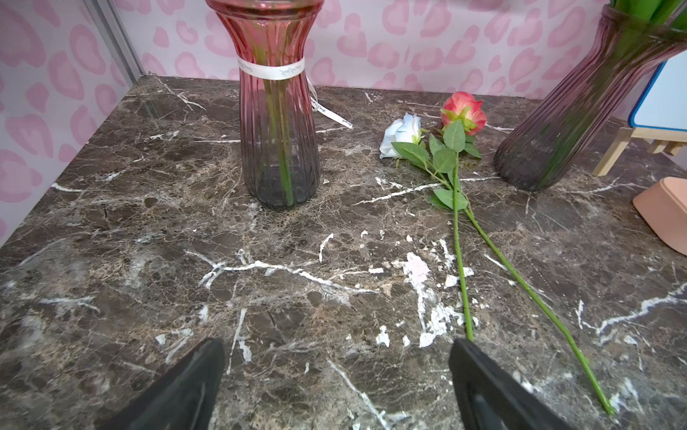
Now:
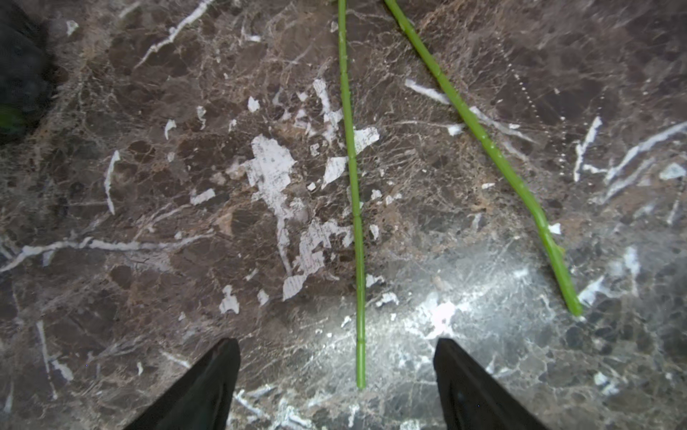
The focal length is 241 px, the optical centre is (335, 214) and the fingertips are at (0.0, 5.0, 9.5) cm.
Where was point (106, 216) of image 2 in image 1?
[315, 261]
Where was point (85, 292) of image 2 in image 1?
[286, 300]
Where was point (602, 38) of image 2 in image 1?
[570, 267]
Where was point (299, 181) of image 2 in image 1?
[431, 280]
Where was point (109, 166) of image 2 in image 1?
[326, 238]
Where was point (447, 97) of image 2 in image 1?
[506, 267]
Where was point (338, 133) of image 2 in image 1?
[452, 265]
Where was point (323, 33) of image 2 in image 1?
[444, 223]
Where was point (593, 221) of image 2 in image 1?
[599, 355]
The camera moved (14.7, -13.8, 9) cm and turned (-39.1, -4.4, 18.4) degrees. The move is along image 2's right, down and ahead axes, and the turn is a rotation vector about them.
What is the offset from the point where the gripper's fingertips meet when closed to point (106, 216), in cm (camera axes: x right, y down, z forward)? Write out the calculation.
In image 1: (315, 261)
Lens distortion: small
Without the rotation = (315, 261) rotated by (39.1, 4.4, -18.4) degrees = (321, 90)
Parallax in x = 321 - 106 = 215 px
Pixels from centre = 321 - 335 = -14 px
Depth = (focal length × move right - pixels from centre × move ahead) / parallax = (241 × 14.7 - (-14) × 9) / 215 = (3542.7 - (-126)) / 215 = 3668.7 / 215 = 17.1 cm
Right of the camera = (x - centre x) × depth / focal length = (106 - 335) × 17.1 / 241 = -16.2 cm
Down from the camera = (y - centre y) × depth / focal length = (216 - 214) × 17.1 / 241 = 0.1 cm
Offset = (right, down, depth) - fingertips = (-16.2, 0.1, 17.1) - (0.0, 5.0, 9.5) = (-16.2, -4.9, 7.6) cm
Between the fingers? no
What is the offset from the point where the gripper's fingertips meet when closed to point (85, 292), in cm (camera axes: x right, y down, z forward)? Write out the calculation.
In image 1: (286, 300)
Lens distortion: small
Without the rotation = (286, 300) rotated by (39.1, 4.4, -18.4) degrees = (308, 140)
Parallax in x = 308 - 85 = 223 px
Pixels from centre = 308 - 335 = -27 px
Depth = (focal length × move right - pixels from centre × move ahead) / parallax = (241 × 14.7 - (-27) × 9) / 223 = (3542.7 - (-243)) / 223 = 3785.7 / 223 = 17.0 cm
Right of the camera ≈ -17.7 cm
Down from the camera ≈ 5.2 cm
Offset = (right, down, depth) - fingertips = (-17.7, 5.2, 17.0) - (0.0, 5.0, 9.5) = (-17.7, 0.2, 7.5) cm
Between the fingers? no
